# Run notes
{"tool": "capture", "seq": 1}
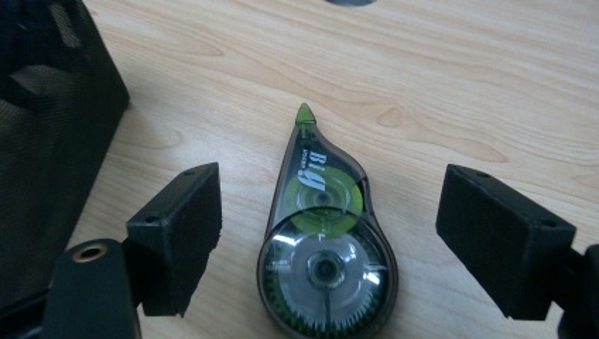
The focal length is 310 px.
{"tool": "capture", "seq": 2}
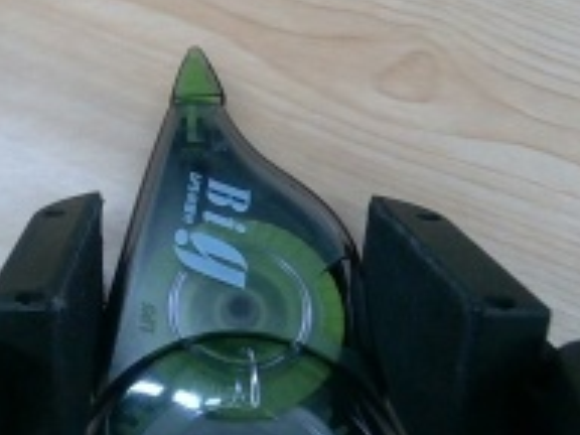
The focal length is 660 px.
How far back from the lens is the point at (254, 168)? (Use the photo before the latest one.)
about 14.3 centimeters
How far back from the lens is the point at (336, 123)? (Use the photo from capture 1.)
about 15.7 centimeters
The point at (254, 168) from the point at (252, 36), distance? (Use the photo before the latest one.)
about 9.8 centimeters
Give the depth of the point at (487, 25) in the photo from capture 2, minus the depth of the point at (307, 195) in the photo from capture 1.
3.1 centimeters
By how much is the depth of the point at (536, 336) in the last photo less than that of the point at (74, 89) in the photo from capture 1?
4.0 centimeters
